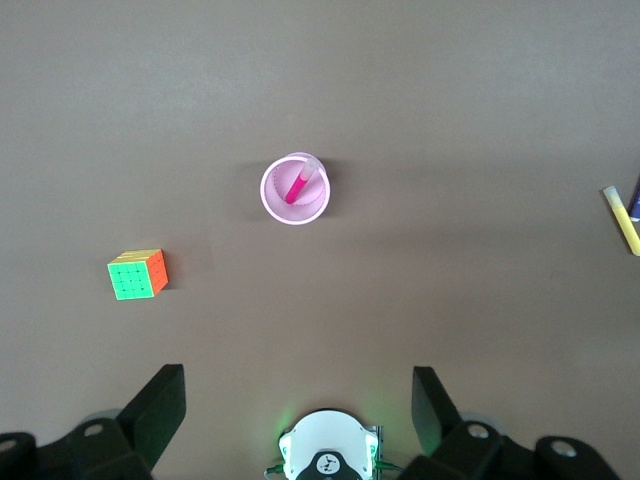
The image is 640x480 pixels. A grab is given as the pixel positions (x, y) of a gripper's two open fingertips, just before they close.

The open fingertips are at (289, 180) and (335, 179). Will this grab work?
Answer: Yes

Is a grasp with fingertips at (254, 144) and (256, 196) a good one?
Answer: No

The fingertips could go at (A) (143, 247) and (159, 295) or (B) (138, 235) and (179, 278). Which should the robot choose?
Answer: A

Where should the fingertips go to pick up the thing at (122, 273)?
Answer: [[116, 255], [164, 289]]

